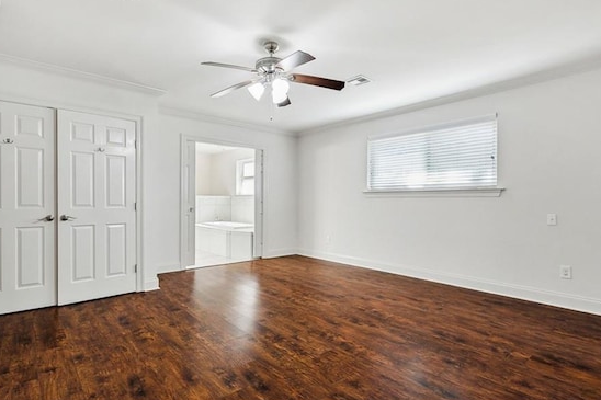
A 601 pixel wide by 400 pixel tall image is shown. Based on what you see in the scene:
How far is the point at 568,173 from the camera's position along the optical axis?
12.2ft

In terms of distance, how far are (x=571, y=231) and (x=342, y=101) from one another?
3022 mm

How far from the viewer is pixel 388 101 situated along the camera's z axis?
4.77 m

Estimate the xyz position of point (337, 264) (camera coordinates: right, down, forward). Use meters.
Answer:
(0.63, 1.13, 5.87)

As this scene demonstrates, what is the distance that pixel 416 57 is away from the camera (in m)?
3.32

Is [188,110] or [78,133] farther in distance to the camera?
[188,110]

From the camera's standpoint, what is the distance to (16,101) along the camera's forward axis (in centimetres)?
324

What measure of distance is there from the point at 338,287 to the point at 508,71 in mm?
3101

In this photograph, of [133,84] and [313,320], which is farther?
[133,84]

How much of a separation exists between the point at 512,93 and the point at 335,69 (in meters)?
2.19

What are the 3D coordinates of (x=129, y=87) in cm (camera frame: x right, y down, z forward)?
(-201, -133, 392)

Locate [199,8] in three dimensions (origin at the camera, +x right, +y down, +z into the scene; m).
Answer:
(-0.73, -1.37, 2.41)

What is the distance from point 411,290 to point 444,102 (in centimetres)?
255

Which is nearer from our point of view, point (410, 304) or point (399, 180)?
point (410, 304)

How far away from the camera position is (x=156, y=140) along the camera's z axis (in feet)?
16.3

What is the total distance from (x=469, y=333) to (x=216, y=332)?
2.16m

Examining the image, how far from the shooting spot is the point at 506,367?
2.33 m

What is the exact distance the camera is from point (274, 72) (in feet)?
9.91

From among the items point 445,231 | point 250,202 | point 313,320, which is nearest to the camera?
point 313,320

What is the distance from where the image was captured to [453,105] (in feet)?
15.2

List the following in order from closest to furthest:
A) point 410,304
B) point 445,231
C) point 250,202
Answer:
1. point 410,304
2. point 445,231
3. point 250,202

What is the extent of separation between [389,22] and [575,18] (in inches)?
54.2

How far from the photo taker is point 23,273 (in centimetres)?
325
